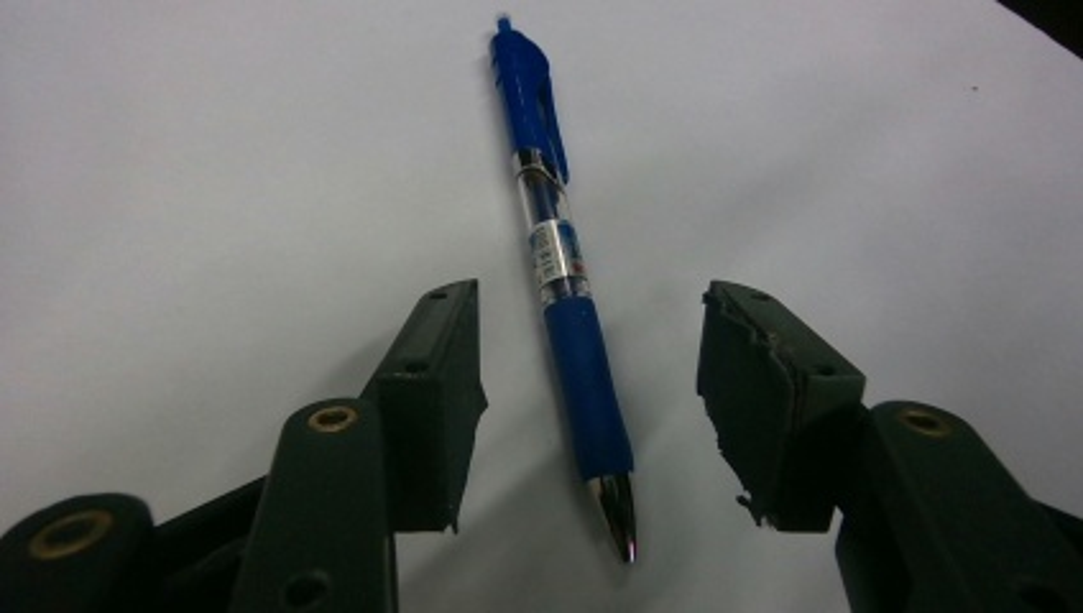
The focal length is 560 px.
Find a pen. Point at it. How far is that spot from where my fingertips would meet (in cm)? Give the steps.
Where the fingertips would meet: at (588, 344), depth: about 11.4 cm
Pen: at (519, 65), depth: about 15.3 cm
Ahead = object depth - fingertip depth = 15.3 - 11.4 = 3.9 cm
Right of the fingertips: about -1.6 cm
Down from the fingertips: about -7.5 cm
Total distance = sqrt(ahead^2 + right^2 + down^2) = sqrt(3.9^2 + (-1.6)^2 + (-7.5)^2) = 8.6 cm
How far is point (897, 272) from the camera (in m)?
0.151
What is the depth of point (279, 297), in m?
0.123
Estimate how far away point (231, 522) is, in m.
0.064
